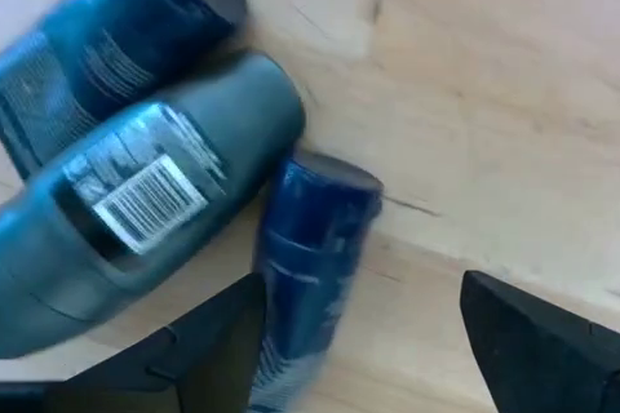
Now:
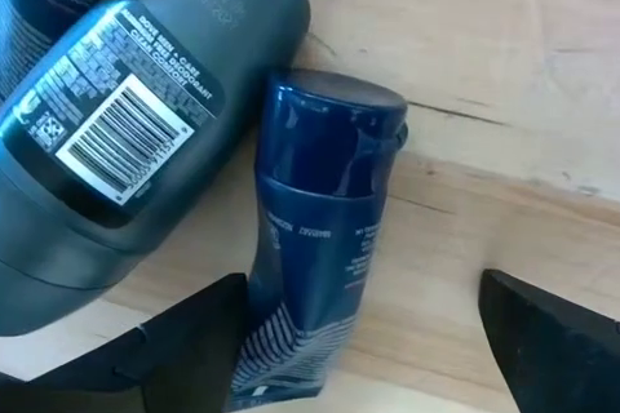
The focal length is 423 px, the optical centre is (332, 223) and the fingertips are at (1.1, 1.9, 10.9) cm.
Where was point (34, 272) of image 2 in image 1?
[49, 301]
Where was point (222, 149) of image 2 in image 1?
[223, 218]
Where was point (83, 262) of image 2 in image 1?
[90, 297]
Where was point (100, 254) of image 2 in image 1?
[105, 292]
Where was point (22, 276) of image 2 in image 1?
[38, 304]
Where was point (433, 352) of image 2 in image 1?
[383, 400]
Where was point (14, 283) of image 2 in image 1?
[29, 309]
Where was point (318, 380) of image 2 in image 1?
[285, 412]
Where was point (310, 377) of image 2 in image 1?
[280, 408]
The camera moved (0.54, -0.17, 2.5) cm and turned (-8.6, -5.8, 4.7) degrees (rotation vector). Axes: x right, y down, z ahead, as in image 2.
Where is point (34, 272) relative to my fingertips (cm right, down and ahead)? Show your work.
Match in image 1: (49, 301)
Lens distortion: small
Without the rotation = (49, 301) rotated by (8.6, 5.8, -4.7) degrees = (116, 253)
Parallax in x = 116 - 34 = 82 px
Pixels from centre = 116 - 332 = -216 px
Depth = (focal length * move right - pixels from centre * move ahead) / parallax = (423 * 0.54 - (-216) * 2.5) / 82 = (228.42 - (-540)) / 82 = 768.42 / 82 = 9.4 cm
Right of the camera = (x - centre x) * depth / focal length = (34 - 332) * 9.4 / 423 = -6.6 cm
Down from the camera = (y - centre y) * depth / focal length = (272 - 223) * 9.4 / 423 = 1.1 cm
Offset = (right, down, depth) - fingertips = (-6.6, 1.1, 9.4) - (1.1, 1.9, 10.9) = (-7.7, -0.8, -1.5) cm
Would the fingertips close on that exact spot? no
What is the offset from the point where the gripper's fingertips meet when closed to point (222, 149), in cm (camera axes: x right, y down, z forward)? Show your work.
Match in image 1: (223, 218)
Lens distortion: small
Without the rotation = (223, 218) rotated by (8.6, 5.8, -4.7) degrees = (264, 162)
Parallax in x = 264 - 222 = 42 px
Pixels from centre = 264 - 332 = -68 px
Depth = (focal length * move right - pixels from centre * move ahead) / parallax = (423 * 0.54 - (-68) * 2.5) / 42 = (228.42 - (-170)) / 42 = 398.42 / 42 = 9.5 cm
Right of the camera = (x - centre x) * depth / focal length = (222 - 332) * 9.5 / 423 = -2.5 cm
Down from the camera = (y - centre y) * depth / focal length = (149 - 223) * 9.5 / 423 = -1.7 cm
Offset = (right, down, depth) - fingertips = (-2.5, -1.7, 9.5) - (1.1, 1.9, 10.9) = (-3.6, -3.6, -1.4) cm
Would the fingertips close on that exact spot? no
